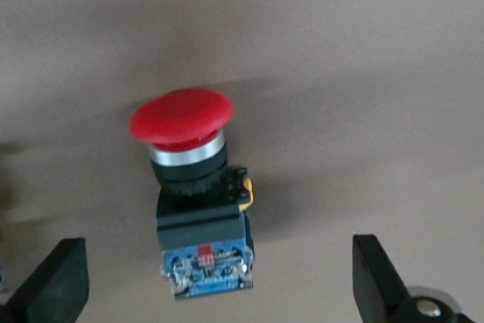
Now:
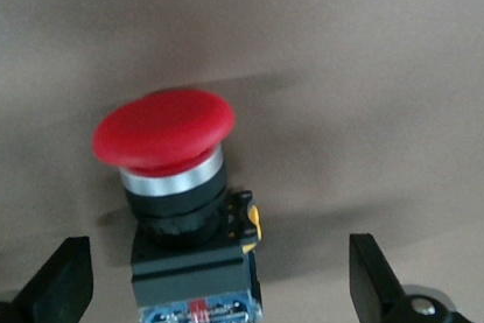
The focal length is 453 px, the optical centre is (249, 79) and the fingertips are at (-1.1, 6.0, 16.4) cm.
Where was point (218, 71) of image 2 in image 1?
[222, 75]
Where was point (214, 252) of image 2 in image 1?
[218, 209]
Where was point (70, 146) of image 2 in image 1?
[108, 132]
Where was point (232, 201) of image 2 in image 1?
[231, 175]
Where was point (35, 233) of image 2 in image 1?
[79, 200]
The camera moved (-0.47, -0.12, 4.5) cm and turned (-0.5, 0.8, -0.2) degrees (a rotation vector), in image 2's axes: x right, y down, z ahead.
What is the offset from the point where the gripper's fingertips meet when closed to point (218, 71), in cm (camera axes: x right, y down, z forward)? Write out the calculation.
In image 1: (222, 75)
Lens distortion: small
Corrected for the turn = (222, 75) rotated by (0.5, -0.8, 0.2) degrees = (216, 71)
Shift in x = 216 - 218 = -2 px, too small to triangulate
Depth ≈ 14.4 cm
Right of the camera = (x - centre x) × depth / focal length = (218 - 249) × 14.4 / 453 = -1.0 cm
Down from the camera = (y - centre y) × depth / focal length = (71 - 79) × 14.4 / 453 = -0.3 cm
From the fingertips = (right, down, depth) - fingertips = (-1.0, -0.3, 14.4) - (-1.1, 6.0, 16.4) = (0.1, -6.3, -2.0) cm
Is that point where the fingertips would close? no
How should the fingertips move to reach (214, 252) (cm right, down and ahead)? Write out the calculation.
In image 1: (218, 209)
Lens distortion: small
Corrected for the turn = (218, 209) rotated by (0.5, -0.8, 0.2) degrees = (211, 205)
Shift in y = 205 - 252 = -47 px
Pixels from centre = 205 - 79 = 126 px
Depth = (focal length × move down - pixels from centre × move ahead) / shift = (453 × (-0.12) - 126 × 4.5) / (-47) = (-54.36 - 567) / (-47) = -621.36 / (-47) = 13.2 cm
Right of the camera = (x - centre x) × depth / focal length = (214 - 249) × 13.2 / 453 = -1.0 cm
Down from the camera = (y - centre y) × depth / focal length = (252 - 79) × 13.2 / 453 = 5.0 cm
From the fingertips = (right, down, depth) - fingertips = (-1.0, 5.0, 13.2) - (-1.1, 6.0, 16.4) = (0.1, -1.0, -3.2) cm
Is that point where the fingertips would close? maybe
